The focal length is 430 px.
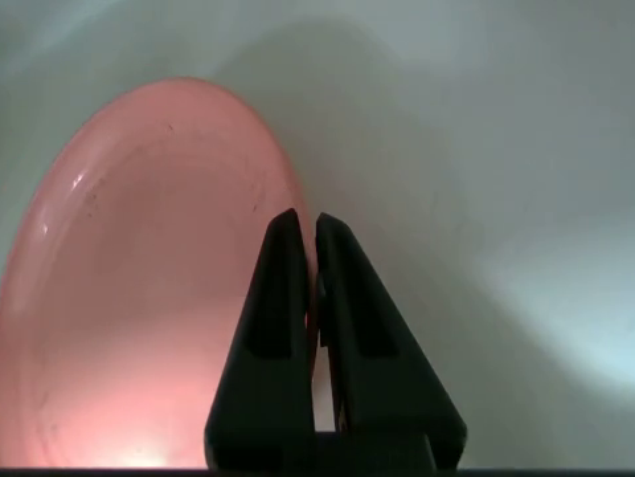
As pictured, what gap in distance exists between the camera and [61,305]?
0.181 m

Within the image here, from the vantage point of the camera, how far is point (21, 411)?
0.557 feet

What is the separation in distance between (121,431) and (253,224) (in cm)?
9.4

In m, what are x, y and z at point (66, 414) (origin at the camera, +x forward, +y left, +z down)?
(0.167, 0.101, 0.071)

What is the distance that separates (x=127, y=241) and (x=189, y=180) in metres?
0.039

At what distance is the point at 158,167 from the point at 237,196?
0.138 ft

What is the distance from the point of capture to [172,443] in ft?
0.487

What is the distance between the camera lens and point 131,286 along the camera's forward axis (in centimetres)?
17.0

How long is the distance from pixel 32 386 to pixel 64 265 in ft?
0.171

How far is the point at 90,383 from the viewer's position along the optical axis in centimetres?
16.7

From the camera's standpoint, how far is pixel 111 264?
0.175 m

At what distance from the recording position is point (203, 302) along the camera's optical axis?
155 millimetres

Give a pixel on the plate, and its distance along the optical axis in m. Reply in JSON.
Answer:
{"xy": [138, 277], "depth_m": 0.169}

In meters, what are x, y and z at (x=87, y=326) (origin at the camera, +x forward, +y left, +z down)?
(0.174, 0.096, 0.037)

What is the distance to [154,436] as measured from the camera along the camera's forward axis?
152mm
